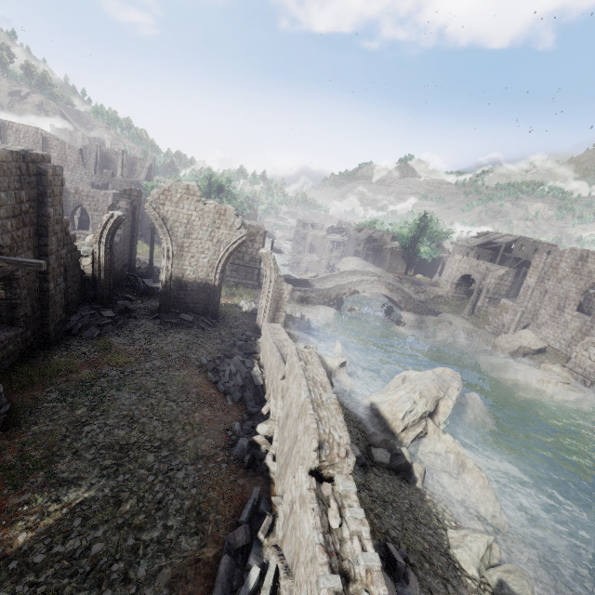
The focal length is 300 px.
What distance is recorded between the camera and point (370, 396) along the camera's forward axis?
15.9 meters

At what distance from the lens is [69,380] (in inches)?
402

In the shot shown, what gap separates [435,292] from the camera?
1818 inches

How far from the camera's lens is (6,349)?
996 centimetres

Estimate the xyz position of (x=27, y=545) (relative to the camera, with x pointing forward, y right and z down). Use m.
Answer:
(5.47, -4.97, 4.56)

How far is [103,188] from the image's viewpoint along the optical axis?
46.0m

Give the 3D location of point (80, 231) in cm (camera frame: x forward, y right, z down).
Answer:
(3409, -2488, -751)

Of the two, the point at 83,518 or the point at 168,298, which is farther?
the point at 168,298

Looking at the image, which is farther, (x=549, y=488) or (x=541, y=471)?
(x=541, y=471)

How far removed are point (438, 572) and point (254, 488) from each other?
476cm

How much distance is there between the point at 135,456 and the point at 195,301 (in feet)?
35.9

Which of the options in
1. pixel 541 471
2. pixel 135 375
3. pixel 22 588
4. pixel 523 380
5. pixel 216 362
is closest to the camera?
pixel 22 588

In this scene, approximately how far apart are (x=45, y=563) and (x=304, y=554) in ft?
15.7

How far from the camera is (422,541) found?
7.84 metres

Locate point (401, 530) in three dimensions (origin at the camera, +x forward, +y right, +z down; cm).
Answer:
(784, 273, 613)

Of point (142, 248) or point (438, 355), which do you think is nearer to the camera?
point (438, 355)

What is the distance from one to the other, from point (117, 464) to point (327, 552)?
6076 millimetres

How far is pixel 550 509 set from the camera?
43.1 feet

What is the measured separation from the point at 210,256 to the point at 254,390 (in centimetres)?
862

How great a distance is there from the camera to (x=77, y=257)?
1452 cm

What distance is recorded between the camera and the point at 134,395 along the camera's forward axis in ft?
33.2

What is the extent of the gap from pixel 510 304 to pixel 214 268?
102ft

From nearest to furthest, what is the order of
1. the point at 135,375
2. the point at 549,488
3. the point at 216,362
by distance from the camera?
the point at 135,375, the point at 216,362, the point at 549,488
